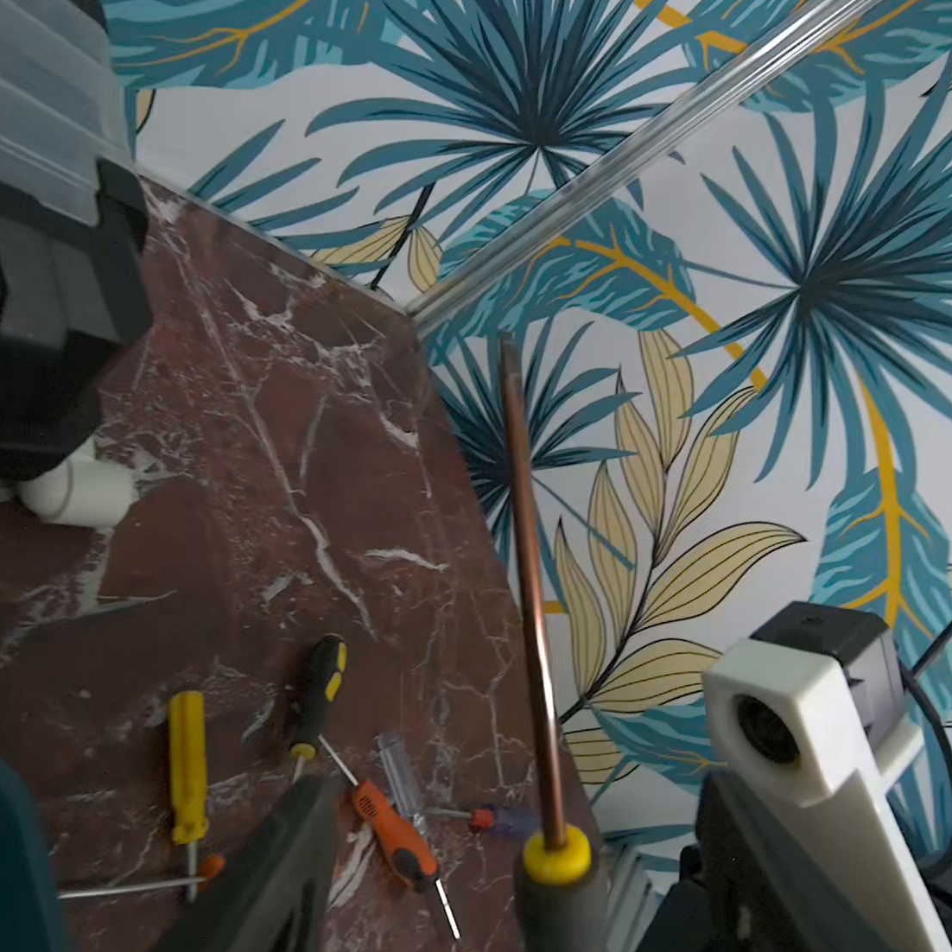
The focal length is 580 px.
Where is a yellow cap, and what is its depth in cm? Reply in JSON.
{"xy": [572, 860], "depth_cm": 10.6}
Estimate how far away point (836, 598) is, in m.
0.64
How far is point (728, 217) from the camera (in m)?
0.71
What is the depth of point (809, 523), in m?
0.65
